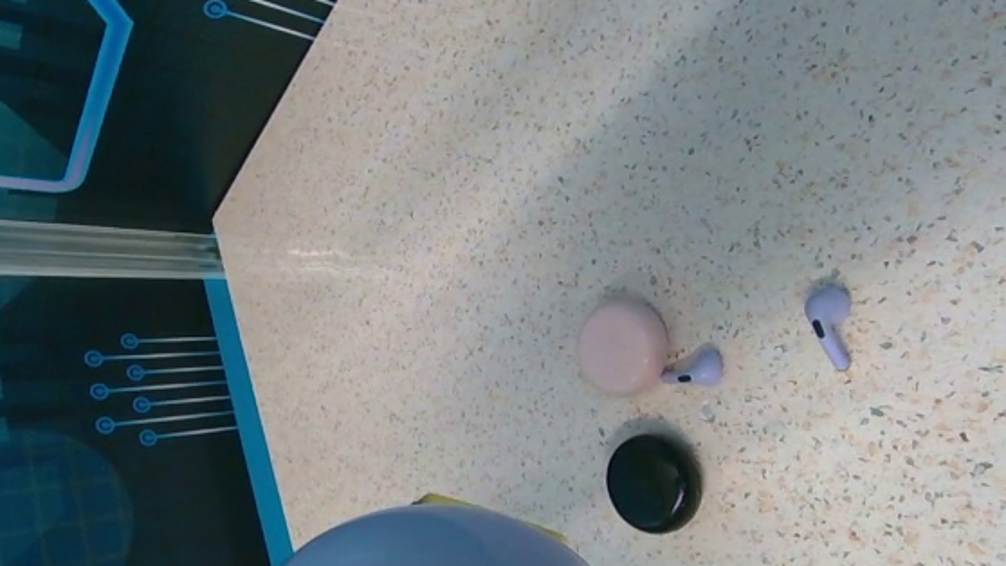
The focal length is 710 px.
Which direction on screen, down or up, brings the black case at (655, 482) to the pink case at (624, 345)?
up
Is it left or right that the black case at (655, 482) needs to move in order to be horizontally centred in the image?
left
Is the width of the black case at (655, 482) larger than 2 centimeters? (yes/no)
yes
